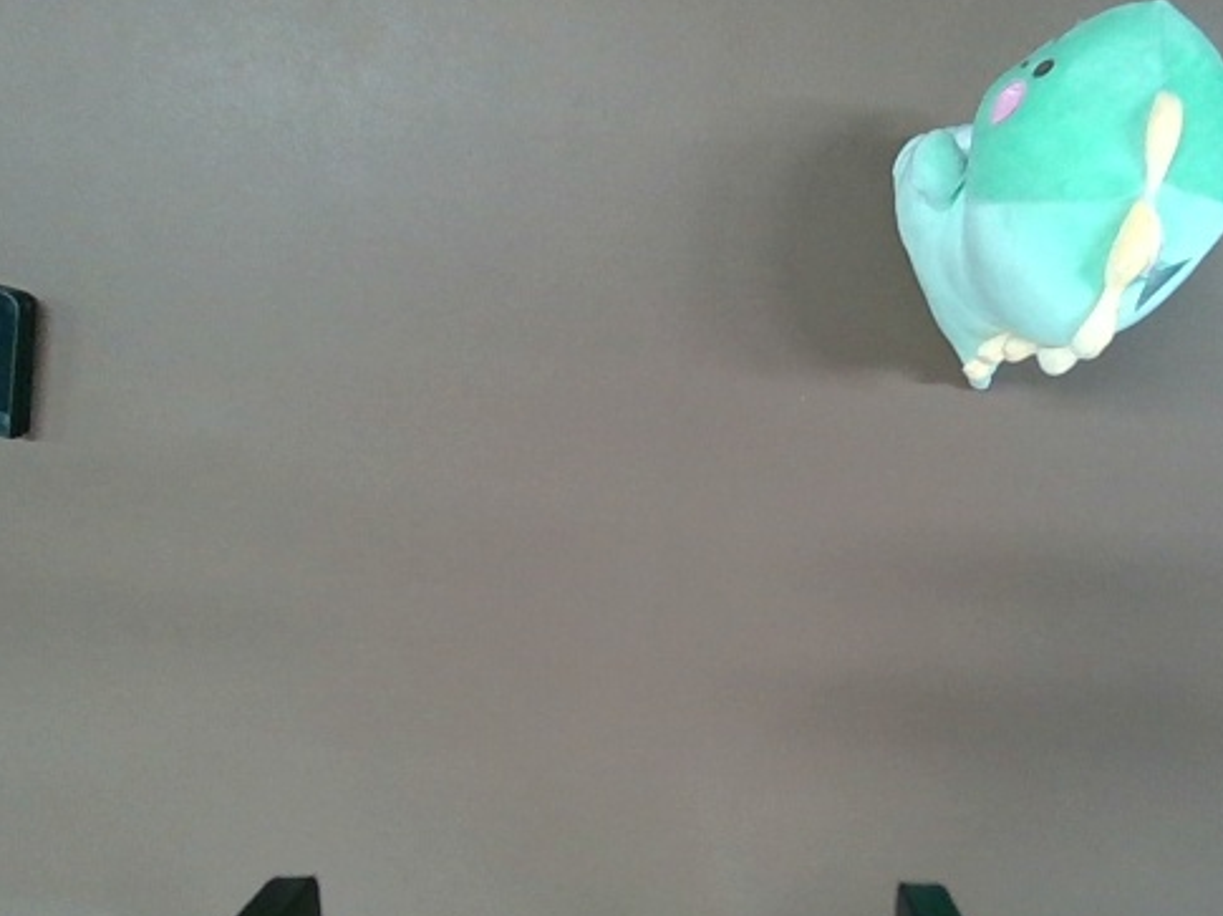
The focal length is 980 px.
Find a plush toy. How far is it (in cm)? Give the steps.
Position in the image: (1060, 218)
Opposite edges: (997, 82), (1156, 304)
Span in the image = sqrt((1156 - 997)**2 + (304 - 82)**2) = 273 px
True span ~ 10.9 cm
Depth = focal length * true span / span in the image = 980 * 10.9 / 273 = 39.1 cm
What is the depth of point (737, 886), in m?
0.641
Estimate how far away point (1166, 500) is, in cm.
56.6
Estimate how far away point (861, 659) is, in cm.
59.7
